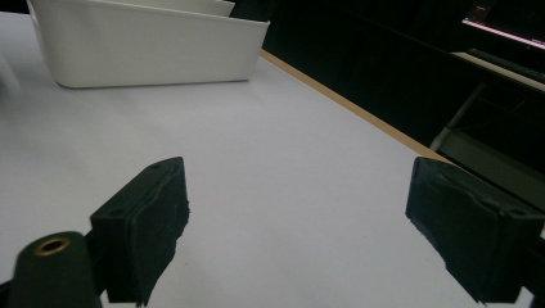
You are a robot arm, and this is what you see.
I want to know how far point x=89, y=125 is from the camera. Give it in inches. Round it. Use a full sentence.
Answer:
The depth of point x=89, y=125 is 10 inches.
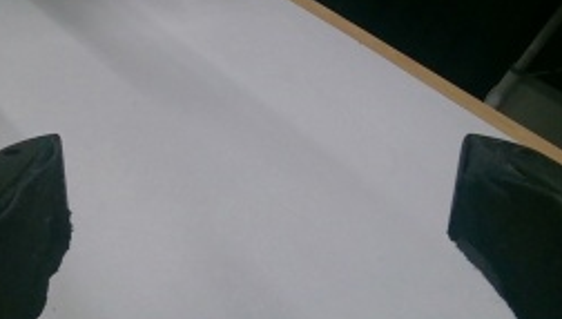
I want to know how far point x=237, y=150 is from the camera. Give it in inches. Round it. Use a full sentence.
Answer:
The depth of point x=237, y=150 is 11 inches.
